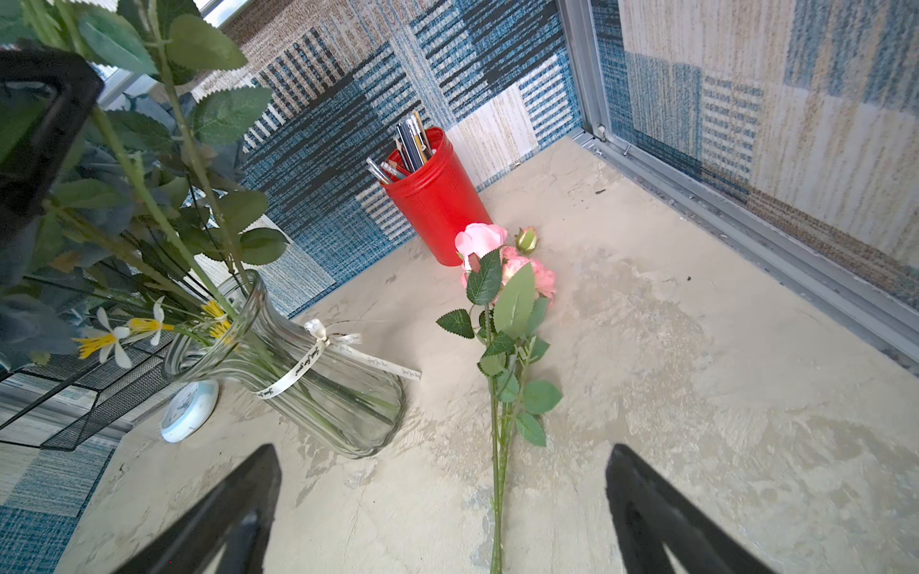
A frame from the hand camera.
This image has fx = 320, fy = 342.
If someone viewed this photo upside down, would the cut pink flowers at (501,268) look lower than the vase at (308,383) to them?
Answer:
yes
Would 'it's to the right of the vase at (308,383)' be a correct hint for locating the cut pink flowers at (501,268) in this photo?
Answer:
yes
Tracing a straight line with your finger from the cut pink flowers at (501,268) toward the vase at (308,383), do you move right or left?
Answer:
left
